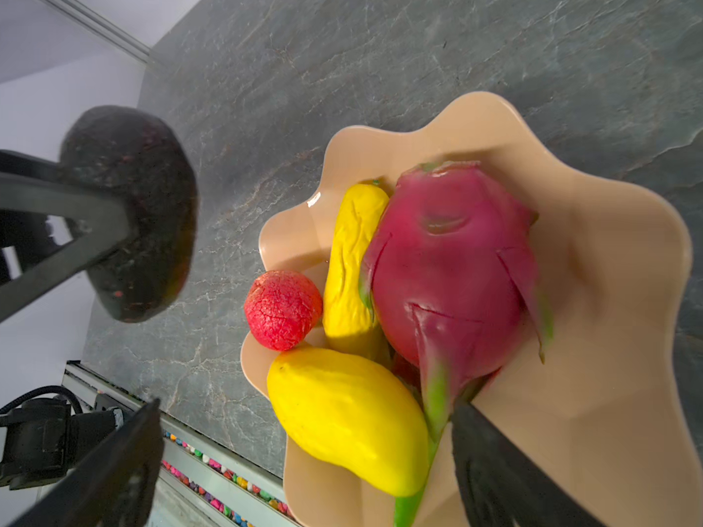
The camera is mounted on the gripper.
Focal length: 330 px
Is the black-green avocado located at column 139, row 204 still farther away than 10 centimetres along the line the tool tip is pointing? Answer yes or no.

no

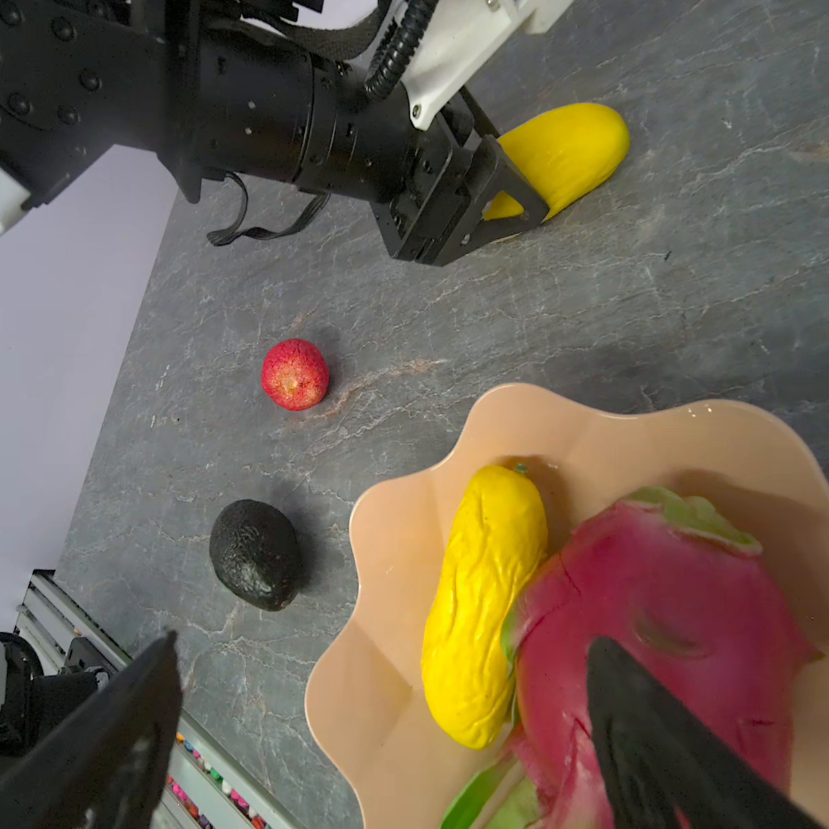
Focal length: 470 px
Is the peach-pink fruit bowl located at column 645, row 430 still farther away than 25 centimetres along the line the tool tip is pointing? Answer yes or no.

no

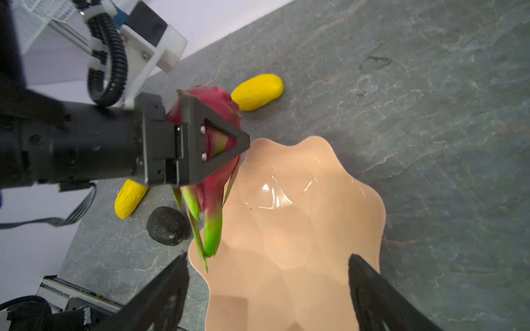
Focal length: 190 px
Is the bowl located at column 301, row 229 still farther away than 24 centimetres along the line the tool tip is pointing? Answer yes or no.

no

